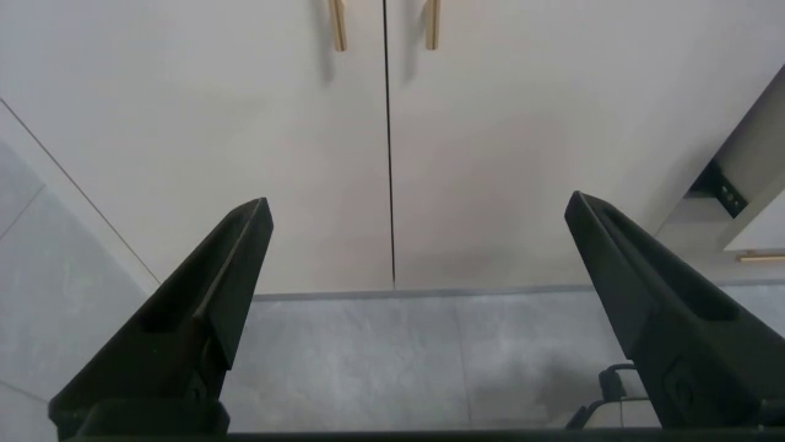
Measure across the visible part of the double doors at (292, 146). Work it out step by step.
Physical size ≈ 77.1 cm
Opposite edges: (43, 146), (719, 146)
Apparent size = 719 − 43 = 676 px
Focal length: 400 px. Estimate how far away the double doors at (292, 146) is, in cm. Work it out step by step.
Depth = focal length × physical size / apparent size = 400 × 77.1 / 676 = 45.6 cm
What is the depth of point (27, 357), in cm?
45.8
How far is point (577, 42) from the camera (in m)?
0.36
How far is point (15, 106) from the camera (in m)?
0.39
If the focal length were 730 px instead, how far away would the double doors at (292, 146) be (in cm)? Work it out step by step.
Depth = focal length × physical size / apparent size = 730 × 77.1 / 676 = 83.3 cm
